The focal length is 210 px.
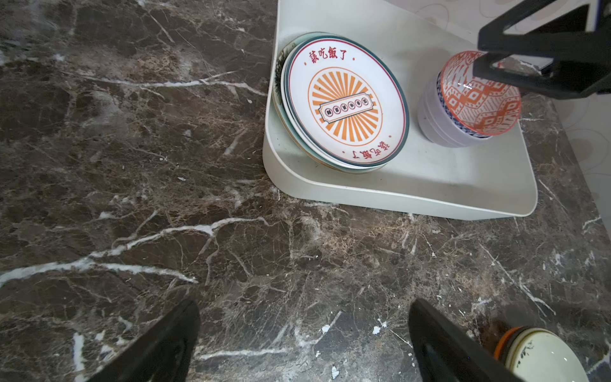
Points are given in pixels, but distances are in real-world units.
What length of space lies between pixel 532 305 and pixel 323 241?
0.363 metres

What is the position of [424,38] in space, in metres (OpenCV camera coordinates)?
(0.184, -0.215, 0.325)

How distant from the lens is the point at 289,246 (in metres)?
0.241

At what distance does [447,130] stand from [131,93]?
387 millimetres

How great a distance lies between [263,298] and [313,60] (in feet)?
0.911

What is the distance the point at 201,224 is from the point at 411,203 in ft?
0.738

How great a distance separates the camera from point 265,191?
249 mm

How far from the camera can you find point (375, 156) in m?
0.276

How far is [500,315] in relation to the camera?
0.311 meters

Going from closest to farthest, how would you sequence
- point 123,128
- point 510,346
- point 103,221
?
point 103,221
point 123,128
point 510,346

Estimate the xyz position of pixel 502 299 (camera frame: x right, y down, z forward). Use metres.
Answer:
(0.298, 0.152, 0.320)

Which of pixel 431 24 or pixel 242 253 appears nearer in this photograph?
pixel 242 253

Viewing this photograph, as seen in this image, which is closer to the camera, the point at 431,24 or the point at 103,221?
the point at 103,221

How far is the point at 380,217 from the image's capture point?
28.9 centimetres

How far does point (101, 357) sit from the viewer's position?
173mm

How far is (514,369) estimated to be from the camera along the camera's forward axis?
263 millimetres

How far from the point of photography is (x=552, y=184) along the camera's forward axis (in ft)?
1.440

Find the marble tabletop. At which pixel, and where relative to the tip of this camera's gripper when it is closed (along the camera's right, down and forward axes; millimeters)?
[165,166], offset (-142, -75, 129)
